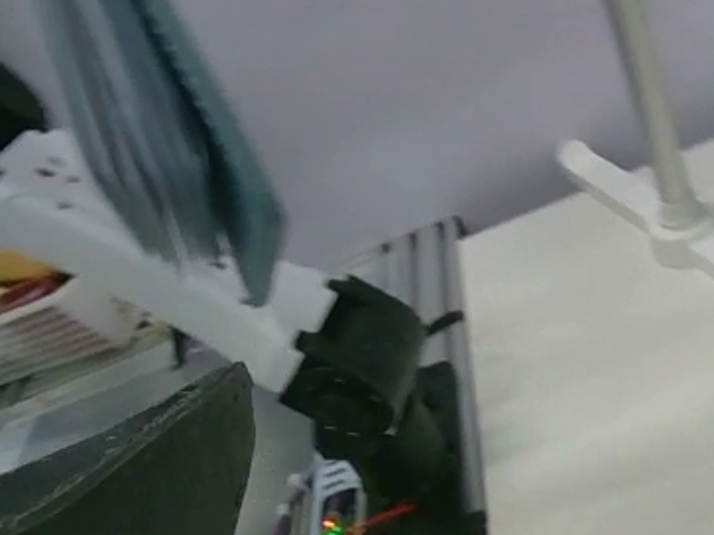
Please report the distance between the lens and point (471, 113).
approx. 77.3 cm

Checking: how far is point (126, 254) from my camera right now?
approx. 49.0 cm

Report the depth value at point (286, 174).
approx. 82.3 cm

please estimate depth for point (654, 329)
approx. 58.4 cm

